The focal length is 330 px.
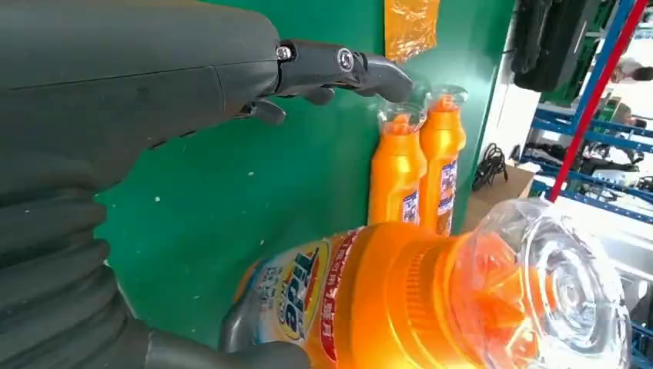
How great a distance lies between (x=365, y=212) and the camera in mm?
523

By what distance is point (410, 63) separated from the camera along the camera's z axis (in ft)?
1.47

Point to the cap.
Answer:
(554, 285)

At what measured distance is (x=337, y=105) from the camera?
1.213ft
